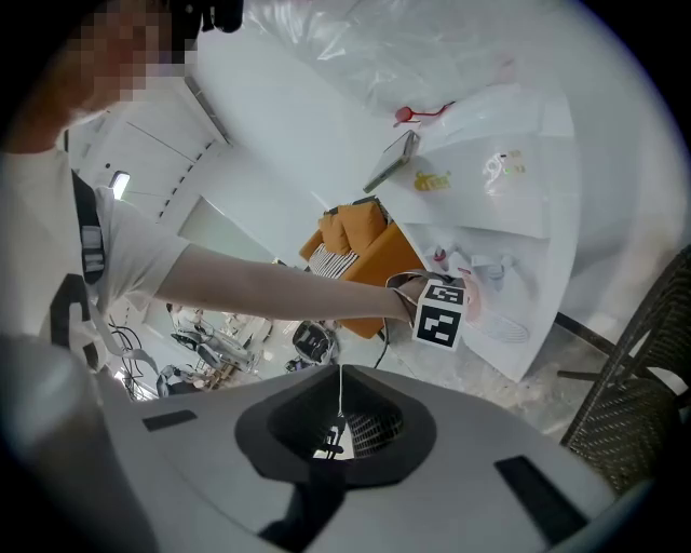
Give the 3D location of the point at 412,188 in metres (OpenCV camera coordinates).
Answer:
(0.098, -0.130, 0.197)

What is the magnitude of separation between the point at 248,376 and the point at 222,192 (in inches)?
123.52

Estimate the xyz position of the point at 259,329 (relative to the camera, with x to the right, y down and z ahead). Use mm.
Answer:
(-1474, 843, 2674)

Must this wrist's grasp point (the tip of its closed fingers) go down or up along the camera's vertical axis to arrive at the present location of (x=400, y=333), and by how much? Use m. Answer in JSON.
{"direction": "down", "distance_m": 0.275}

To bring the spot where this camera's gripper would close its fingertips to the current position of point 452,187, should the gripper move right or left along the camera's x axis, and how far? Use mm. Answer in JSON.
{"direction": "right", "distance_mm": 129}

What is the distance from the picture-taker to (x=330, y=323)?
1.581 metres

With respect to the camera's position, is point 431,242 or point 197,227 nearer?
point 431,242

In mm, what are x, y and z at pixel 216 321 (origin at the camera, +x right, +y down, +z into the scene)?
(-2666, 817, 2912)

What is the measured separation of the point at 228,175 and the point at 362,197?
265.4 centimetres

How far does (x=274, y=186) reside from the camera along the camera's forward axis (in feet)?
7.859

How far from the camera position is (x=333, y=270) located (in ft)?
4.497

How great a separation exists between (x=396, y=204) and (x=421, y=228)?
0.071 meters

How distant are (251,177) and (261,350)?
2939mm

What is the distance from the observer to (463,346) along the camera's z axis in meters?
0.675

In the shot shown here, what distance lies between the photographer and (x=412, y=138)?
0.182 metres

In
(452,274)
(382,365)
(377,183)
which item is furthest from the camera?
(382,365)

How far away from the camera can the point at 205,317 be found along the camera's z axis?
9.073ft

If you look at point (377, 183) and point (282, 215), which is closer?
point (377, 183)

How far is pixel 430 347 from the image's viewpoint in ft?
2.639

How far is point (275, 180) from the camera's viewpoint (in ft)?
7.762

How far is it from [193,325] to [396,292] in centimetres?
282.0

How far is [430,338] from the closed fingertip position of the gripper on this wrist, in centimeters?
16.3

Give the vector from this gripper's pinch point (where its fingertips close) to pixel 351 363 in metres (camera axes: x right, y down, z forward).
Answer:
(0.074, 0.536, 1.012)

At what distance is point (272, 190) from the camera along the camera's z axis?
2415 millimetres

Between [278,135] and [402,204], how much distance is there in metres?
1.449

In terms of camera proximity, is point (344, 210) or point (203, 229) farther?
point (203, 229)

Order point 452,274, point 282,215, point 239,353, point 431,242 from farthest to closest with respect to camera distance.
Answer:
point 282,215 → point 239,353 → point 452,274 → point 431,242
